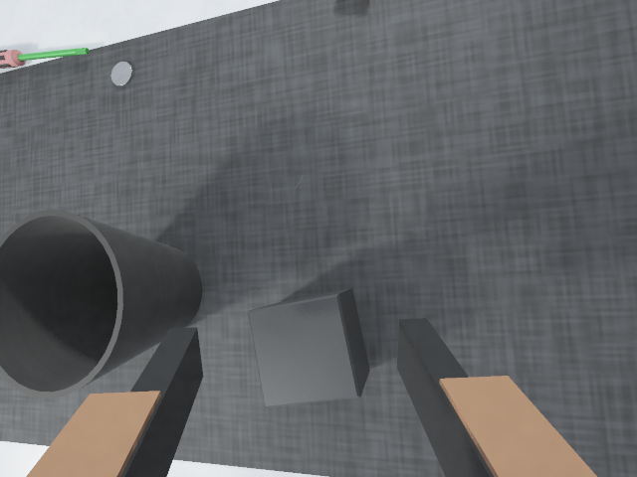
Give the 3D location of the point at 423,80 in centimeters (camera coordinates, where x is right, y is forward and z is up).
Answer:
(6.4, 22.5, 9.6)

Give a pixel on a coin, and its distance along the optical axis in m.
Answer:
(121, 74), 0.278 m

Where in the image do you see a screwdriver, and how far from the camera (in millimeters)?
[18,58], 296 millimeters

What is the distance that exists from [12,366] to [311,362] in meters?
0.152

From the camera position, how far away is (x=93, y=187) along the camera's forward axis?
0.914ft

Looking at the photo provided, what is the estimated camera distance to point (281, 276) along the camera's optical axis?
23.7 cm

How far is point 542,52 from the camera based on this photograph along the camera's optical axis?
0.211m

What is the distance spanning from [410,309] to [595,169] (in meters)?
0.123

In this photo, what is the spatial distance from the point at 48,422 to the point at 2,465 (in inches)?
2.38

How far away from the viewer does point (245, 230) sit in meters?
0.246

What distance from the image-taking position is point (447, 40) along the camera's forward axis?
0.224 meters

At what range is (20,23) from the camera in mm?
312

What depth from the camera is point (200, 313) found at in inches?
9.79

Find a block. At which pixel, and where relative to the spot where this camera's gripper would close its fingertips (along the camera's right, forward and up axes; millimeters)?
(310,350), offset (4, 22, -8)

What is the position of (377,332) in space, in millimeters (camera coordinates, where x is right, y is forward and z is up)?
(35, 221, -57)

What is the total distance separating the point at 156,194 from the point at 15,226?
96 mm

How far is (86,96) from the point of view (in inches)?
11.30
